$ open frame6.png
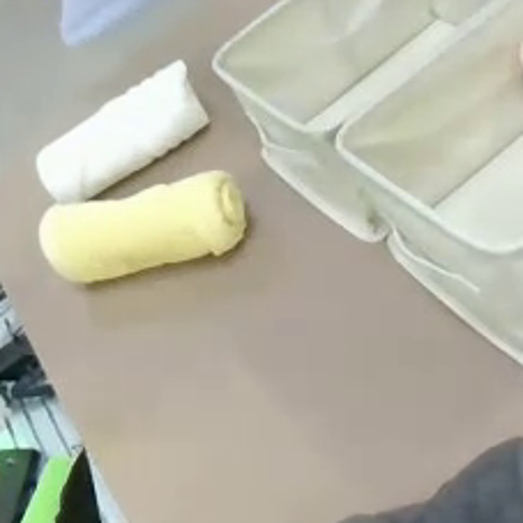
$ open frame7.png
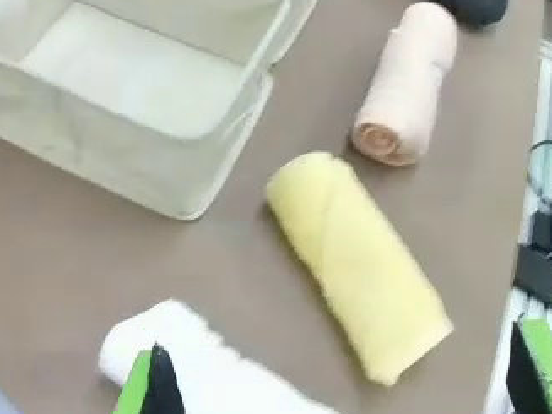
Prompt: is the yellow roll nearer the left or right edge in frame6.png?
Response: Left

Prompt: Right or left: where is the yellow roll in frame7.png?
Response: Right

